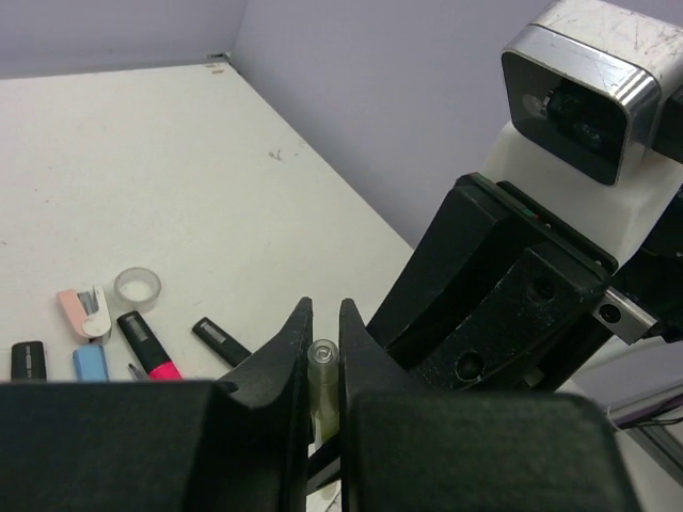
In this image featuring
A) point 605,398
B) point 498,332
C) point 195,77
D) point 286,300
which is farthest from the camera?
point 195,77

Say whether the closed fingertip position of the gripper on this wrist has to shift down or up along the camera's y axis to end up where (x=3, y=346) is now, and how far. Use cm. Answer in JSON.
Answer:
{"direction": "down", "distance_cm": 5.8}

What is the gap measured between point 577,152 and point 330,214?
2.031 feet

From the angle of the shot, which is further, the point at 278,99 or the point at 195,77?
the point at 278,99

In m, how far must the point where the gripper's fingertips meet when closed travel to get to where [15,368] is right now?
0.379

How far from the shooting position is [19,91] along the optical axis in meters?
0.570

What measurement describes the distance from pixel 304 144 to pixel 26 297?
53.6 cm

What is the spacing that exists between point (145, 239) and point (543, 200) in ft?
1.661

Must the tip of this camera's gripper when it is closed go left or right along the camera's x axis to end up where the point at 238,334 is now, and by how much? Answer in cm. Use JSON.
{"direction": "left", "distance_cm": 12.8}

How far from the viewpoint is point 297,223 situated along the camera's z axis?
679 mm

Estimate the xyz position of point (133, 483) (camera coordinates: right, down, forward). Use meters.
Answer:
(-0.016, 0.016, 0.030)

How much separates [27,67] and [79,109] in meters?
0.105

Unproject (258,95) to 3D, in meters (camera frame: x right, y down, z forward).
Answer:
(-0.182, -0.333, 0.842)

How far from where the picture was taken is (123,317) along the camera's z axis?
44.7 centimetres

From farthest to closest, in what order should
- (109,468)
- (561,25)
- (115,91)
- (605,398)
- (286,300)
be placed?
(605,398), (115,91), (286,300), (561,25), (109,468)

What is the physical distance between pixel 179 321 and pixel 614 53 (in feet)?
1.588

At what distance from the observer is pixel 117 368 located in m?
0.426

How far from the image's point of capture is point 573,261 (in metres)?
0.125

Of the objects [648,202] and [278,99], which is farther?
[278,99]

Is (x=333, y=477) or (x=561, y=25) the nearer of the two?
(x=561, y=25)

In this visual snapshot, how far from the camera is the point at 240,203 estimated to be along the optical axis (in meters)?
0.645

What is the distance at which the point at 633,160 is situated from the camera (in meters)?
0.113

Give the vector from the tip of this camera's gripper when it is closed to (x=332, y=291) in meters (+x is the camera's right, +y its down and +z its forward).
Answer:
(-0.016, 0.025, 0.481)

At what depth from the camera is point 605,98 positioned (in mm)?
101

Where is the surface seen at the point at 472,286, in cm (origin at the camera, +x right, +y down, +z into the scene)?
(4.4, 1.0, 14.9)

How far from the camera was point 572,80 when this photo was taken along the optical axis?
0.104 meters

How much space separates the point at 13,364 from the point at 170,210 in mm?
262
